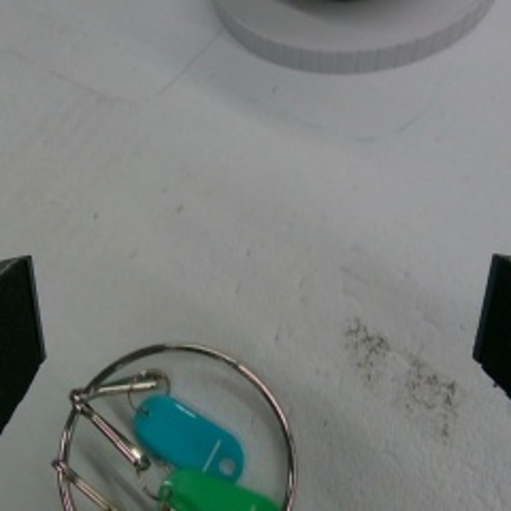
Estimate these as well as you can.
- Looking at the blue tag seen at (179,435), how wide is it?
- 2.1 cm
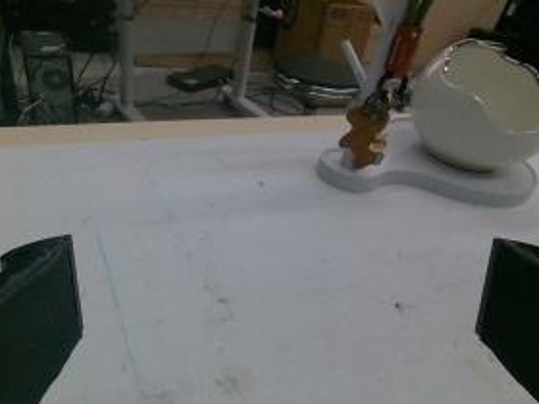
- Looking at the cracked white bowl, how wide is it?
- 12.3 cm
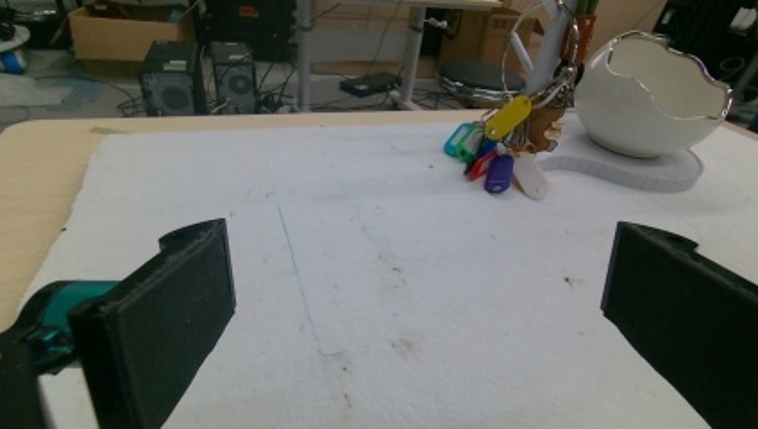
- Looking at the bowl, how wide is it?
- 12.9 cm
